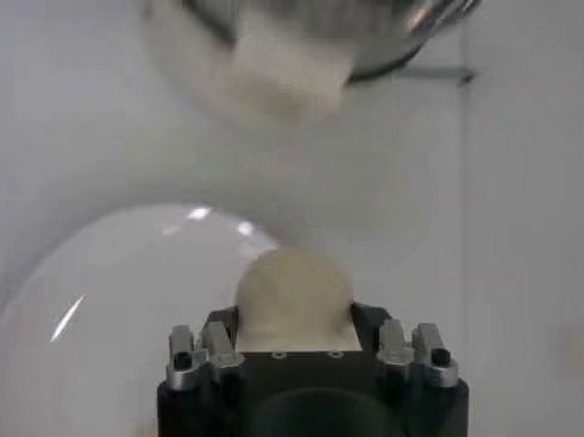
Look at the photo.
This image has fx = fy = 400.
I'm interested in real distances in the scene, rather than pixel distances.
pixel [512, 84]–pixel [38, 159] distance	54.2cm
distance from camera to pixel [144, 187]	40.5cm
distant one of pixel [19, 233], pixel [478, 114]	pixel [478, 114]
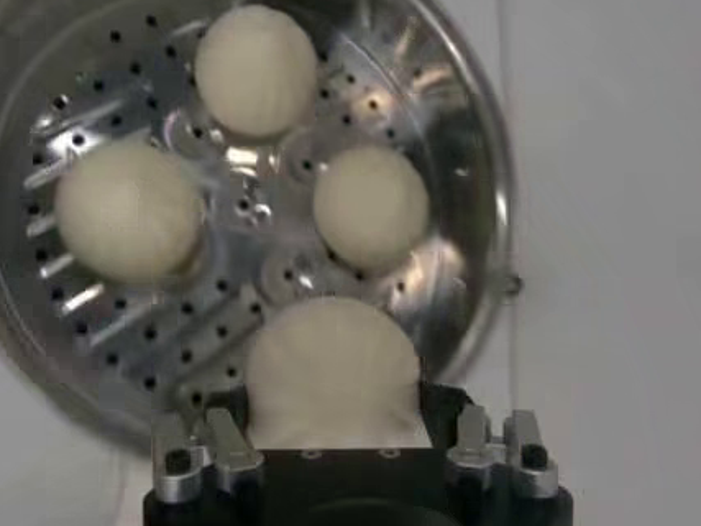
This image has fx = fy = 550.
pixel [82, 211]–pixel [206, 89] distance	10.8cm
distance from camera to pixel [376, 211]	31.6cm
distant one of pixel [593, 99], pixel [206, 89]	pixel [593, 99]
